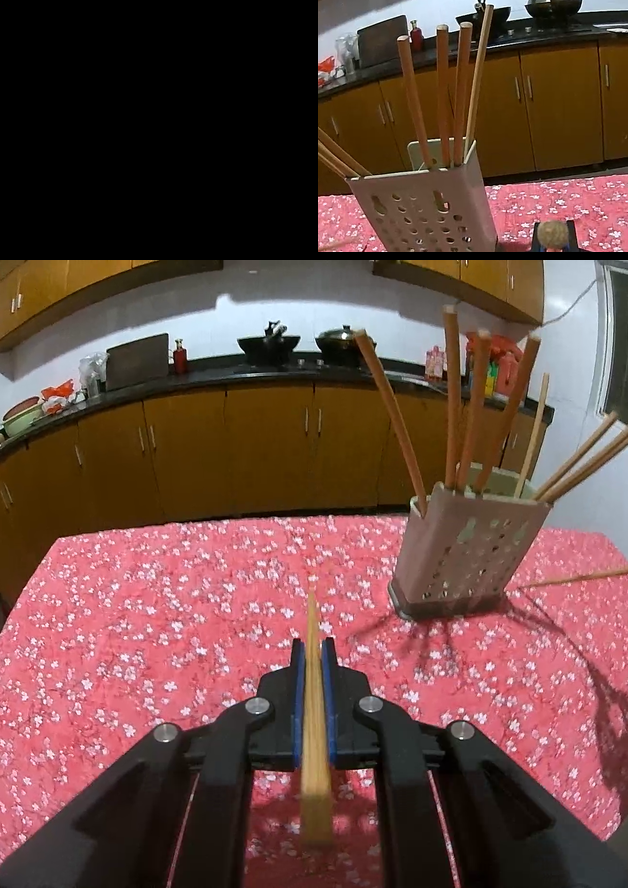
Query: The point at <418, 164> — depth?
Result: 31 cm
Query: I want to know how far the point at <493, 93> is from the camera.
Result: 143 cm
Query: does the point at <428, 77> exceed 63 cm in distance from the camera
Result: yep
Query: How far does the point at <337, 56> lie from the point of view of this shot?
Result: 202 cm
